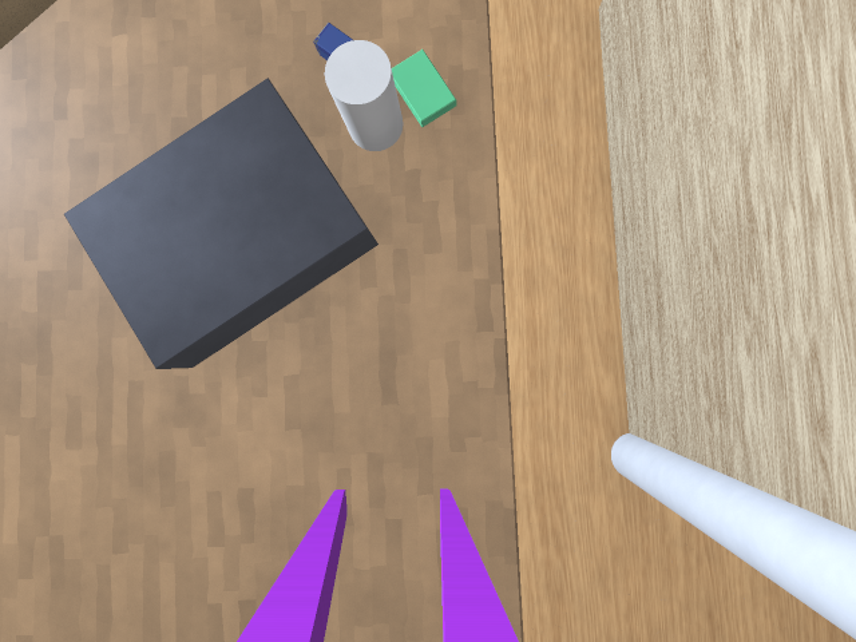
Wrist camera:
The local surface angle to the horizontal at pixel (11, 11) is 90 deg.
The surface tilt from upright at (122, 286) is 90 deg.
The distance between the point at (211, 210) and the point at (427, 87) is 0.20 metres.
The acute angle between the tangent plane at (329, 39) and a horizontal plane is 0 deg.
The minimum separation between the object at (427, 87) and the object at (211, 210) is 0.08 metres.
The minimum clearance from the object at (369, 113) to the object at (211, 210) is 0.03 metres.
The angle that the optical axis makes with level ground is 85 deg.
